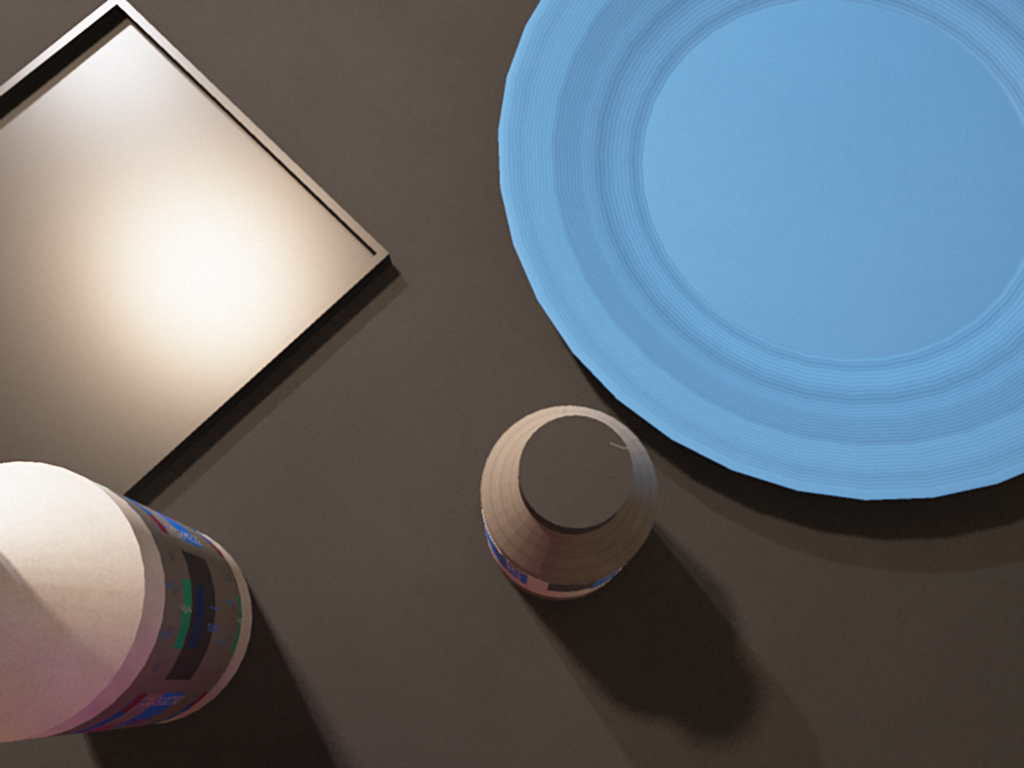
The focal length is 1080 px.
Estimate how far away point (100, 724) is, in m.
0.29
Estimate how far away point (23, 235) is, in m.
0.41
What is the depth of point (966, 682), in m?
0.37
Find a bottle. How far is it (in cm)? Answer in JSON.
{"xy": [567, 501], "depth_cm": 28.1}
